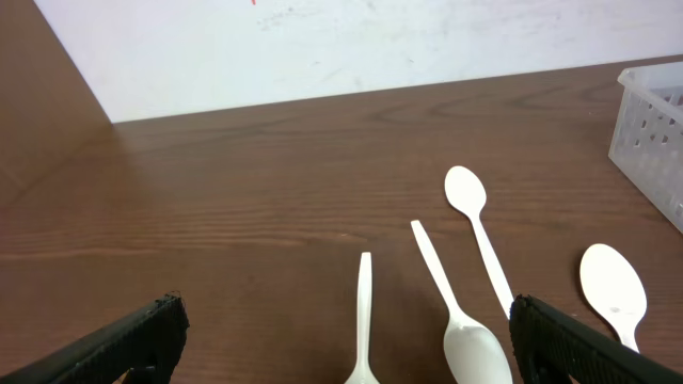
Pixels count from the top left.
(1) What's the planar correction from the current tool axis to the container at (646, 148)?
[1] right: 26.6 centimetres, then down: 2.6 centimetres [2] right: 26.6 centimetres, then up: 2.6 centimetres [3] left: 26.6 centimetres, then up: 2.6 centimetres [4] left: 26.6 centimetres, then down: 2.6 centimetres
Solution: 1
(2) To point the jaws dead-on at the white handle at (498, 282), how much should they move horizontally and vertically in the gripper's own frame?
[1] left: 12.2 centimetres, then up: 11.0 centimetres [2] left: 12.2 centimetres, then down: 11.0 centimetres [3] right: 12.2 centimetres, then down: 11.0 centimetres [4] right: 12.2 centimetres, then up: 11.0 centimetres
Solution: 3
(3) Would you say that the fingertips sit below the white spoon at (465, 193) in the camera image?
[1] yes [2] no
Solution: 1
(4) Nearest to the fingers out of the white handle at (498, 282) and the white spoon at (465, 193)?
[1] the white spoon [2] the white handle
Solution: 2
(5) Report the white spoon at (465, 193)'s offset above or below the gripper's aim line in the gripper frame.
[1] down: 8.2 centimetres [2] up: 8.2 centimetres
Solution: 1
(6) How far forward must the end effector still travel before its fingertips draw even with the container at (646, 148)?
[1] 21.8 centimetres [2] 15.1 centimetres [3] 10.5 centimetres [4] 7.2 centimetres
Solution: 1
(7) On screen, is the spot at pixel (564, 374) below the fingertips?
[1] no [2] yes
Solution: 2
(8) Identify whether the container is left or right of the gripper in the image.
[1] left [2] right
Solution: 2
